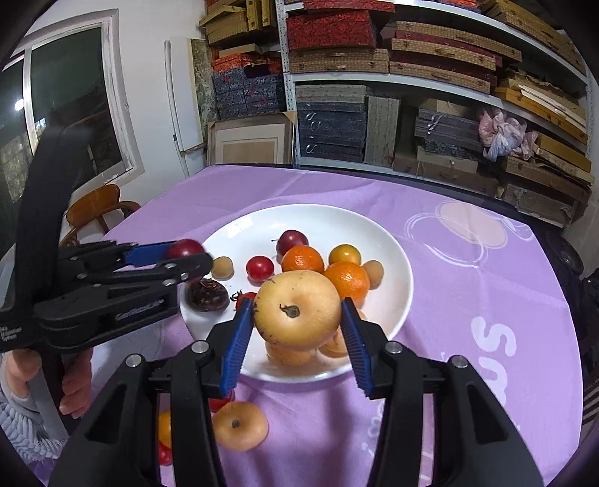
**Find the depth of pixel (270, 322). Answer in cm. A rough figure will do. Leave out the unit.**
11

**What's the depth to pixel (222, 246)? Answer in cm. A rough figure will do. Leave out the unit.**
30

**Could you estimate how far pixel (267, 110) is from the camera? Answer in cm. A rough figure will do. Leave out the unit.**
126

